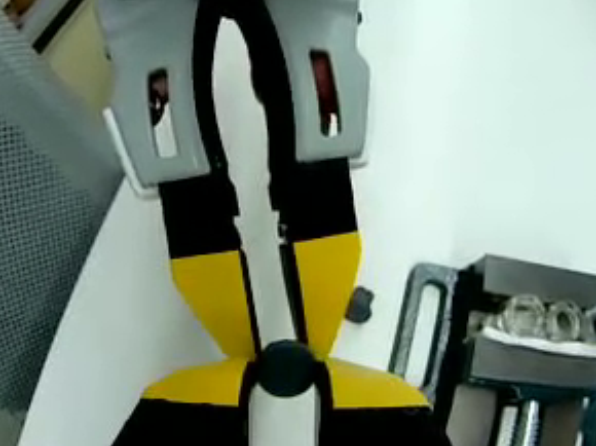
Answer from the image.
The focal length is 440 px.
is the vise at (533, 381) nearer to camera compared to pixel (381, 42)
Yes.
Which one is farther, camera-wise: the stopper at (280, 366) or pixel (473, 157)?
I'd go with pixel (473, 157).
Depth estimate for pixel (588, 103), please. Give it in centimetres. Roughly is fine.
It's about 29 centimetres away.
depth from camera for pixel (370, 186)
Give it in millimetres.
The camera is 261 millimetres from pixel (370, 186).
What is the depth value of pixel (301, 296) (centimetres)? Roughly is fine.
Pixel (301, 296) sits about 13 centimetres away.
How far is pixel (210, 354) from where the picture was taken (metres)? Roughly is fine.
The camera is 0.22 metres from pixel (210, 354).
